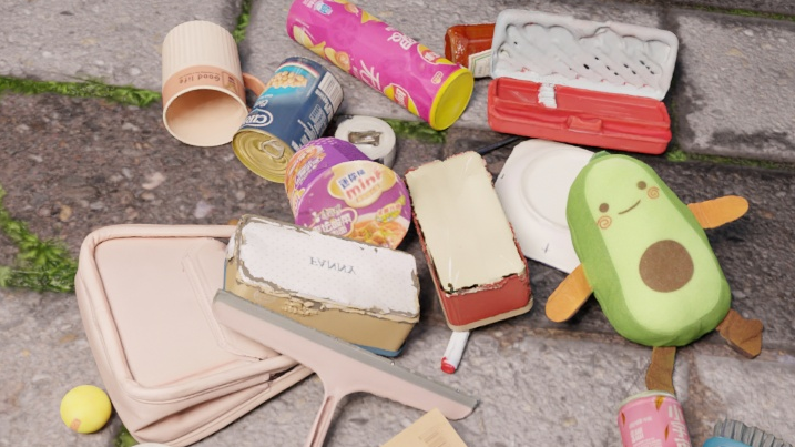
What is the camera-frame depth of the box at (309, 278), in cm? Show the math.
Opposite edges: (228, 243), (420, 315)
True size parallel to the image plane ≈ 18.0 cm
Apparent size = √((420 - 228)² + (315 - 243)²) = 205 px
Focal length ≈ 1020 px
Distance from the camera = focal length · true size / apparent size = 1020 · 18.0 / 205 = 89.6 cm
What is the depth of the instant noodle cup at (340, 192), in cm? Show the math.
Opposite edges: (286, 191), (408, 191)
True size parallel to the image plane ≈ 11.6 cm
Apparent size = 408 - 286 = 122 px
Distance from the camera = focal length · true size / apparent size = 1020 · 11.6 / 122 = 97.0 cm
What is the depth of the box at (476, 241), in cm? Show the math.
Opposite edges: (441, 159), (496, 322)
True size parallel to the image plane ≈ 16.2 cm
Apparent size = √((496 - 441)² + (322 - 159)²) = 172 px
Distance from the camera = focal length · true size / apparent size = 1020 · 16.2 / 172 = 96.1 cm
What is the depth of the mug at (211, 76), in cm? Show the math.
Opposite edges: (210, 21), (210, 147)
True size parallel to the image plane ≈ 13.1 cm
Apparent size = 147 - 21 = 126 px
Distance from the camera = focal length · true size / apparent size = 1020 · 13.1 / 126 = 106.0 cm
